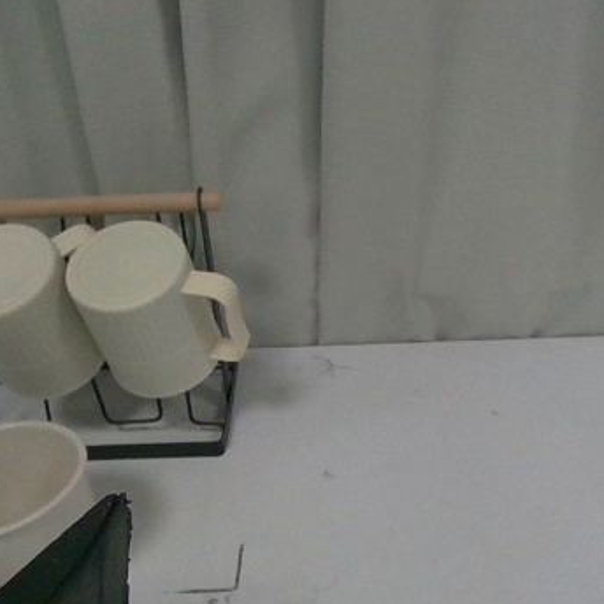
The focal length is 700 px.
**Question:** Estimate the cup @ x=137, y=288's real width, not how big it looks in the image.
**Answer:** 8.5 cm

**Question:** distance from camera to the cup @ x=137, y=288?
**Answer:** 41.6 cm

